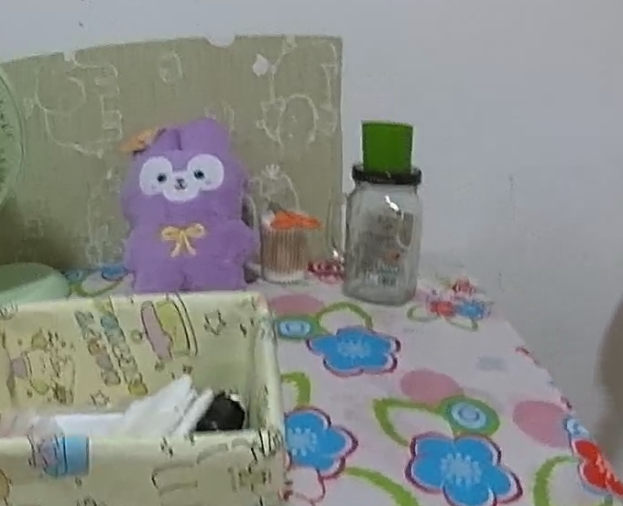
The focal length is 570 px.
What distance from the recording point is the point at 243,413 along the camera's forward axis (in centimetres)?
35.6

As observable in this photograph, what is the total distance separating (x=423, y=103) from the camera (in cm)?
69.4

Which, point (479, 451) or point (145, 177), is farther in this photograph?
point (145, 177)

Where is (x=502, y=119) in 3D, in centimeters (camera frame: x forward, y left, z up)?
(70.7, -25.4, 18.5)

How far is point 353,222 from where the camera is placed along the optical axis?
590 mm

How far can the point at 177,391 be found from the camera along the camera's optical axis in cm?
30.7

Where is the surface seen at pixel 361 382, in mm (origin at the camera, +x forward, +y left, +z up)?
(450, -42, -104)

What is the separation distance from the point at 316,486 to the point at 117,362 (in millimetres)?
157

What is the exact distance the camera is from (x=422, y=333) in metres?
0.545

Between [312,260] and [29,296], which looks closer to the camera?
[29,296]

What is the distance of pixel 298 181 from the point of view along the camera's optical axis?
2.326 feet

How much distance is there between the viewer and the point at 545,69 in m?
0.690

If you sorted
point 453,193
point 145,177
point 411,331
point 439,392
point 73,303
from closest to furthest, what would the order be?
1. point 73,303
2. point 439,392
3. point 411,331
4. point 145,177
5. point 453,193

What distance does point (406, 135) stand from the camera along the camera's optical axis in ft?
1.836

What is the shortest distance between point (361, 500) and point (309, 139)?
1.552ft

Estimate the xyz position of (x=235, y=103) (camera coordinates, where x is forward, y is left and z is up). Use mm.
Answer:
(671, 84, 184)

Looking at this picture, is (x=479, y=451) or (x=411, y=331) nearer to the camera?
(x=479, y=451)

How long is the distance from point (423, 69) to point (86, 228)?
0.475 meters

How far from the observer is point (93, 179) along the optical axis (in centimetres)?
67.7

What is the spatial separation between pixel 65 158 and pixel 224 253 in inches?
10.25

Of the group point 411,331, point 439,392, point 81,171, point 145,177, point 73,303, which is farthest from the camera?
point 81,171

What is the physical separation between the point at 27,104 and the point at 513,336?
0.623m

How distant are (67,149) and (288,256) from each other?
1.011 feet
